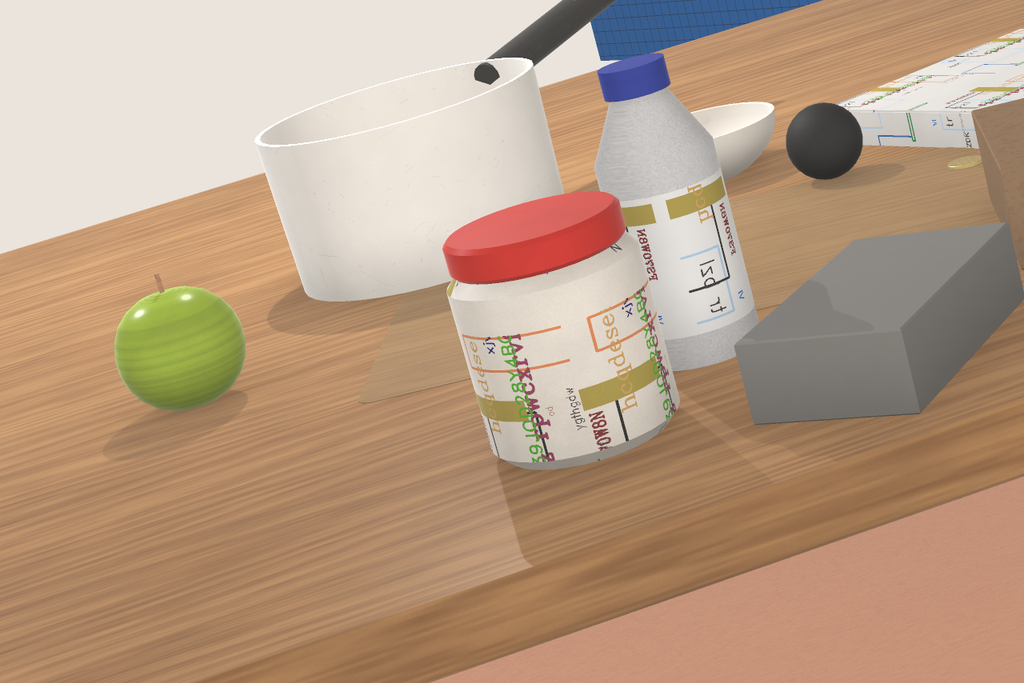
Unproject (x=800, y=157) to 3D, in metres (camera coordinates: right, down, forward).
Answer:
(0.160, -0.102, 1.261)

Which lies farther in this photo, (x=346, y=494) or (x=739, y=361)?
(x=346, y=494)

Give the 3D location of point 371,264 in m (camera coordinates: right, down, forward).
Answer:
(-0.079, -0.044, 1.289)

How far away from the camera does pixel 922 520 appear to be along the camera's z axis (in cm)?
270.3

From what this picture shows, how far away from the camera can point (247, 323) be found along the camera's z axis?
132.4cm

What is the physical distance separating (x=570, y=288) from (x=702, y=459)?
8.5 cm

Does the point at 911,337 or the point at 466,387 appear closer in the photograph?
the point at 911,337

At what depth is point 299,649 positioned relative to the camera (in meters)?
0.816

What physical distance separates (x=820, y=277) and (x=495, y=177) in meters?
0.360

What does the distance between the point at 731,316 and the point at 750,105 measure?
400 millimetres

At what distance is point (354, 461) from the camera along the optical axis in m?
1.011

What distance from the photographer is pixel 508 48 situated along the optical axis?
4.616 ft

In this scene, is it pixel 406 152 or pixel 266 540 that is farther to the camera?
pixel 406 152

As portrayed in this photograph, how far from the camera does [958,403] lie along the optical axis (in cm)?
87.5

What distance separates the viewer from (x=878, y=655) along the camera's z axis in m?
2.388

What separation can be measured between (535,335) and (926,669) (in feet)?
4.991

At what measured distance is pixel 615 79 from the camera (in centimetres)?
98.7
